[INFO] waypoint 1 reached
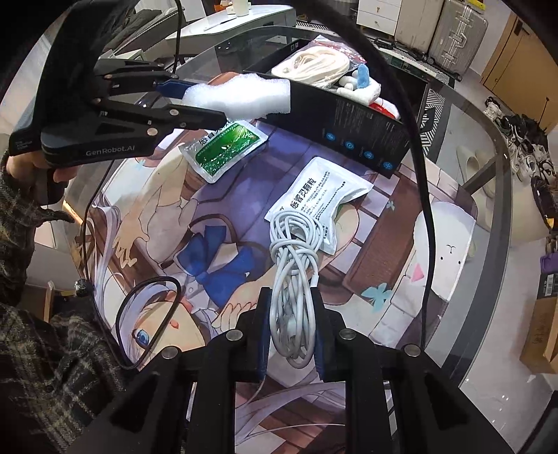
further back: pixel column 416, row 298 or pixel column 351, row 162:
pixel column 351, row 162
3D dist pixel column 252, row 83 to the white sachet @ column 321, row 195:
0.116 m
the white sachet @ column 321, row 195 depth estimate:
0.190 m
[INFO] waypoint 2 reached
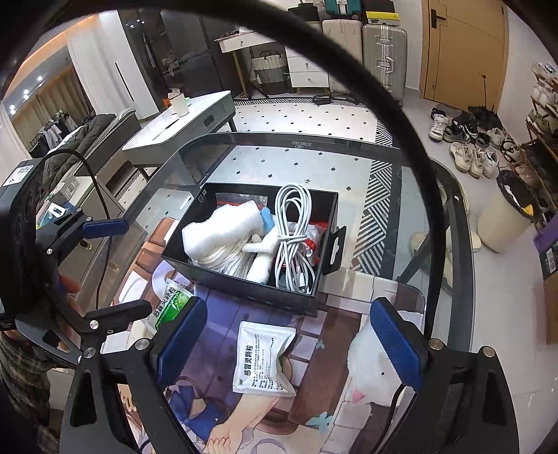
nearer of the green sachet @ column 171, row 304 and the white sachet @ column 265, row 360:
the white sachet
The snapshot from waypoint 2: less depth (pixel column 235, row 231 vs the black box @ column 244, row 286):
the black box @ column 244, row 286
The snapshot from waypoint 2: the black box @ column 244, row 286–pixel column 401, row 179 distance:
0.969 m
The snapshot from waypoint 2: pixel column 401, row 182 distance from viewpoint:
0.888 m
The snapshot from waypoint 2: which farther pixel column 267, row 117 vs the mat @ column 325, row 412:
pixel column 267, row 117
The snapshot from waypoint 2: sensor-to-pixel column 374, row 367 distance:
0.184 m
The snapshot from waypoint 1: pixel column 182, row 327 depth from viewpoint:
0.171 m
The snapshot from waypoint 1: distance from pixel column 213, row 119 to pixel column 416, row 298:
0.234 m
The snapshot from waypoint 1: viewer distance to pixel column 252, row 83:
0.135 m
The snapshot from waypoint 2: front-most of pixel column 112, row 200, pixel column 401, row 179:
pixel column 112, row 200
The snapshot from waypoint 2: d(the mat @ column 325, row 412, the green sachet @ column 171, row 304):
0.226 m
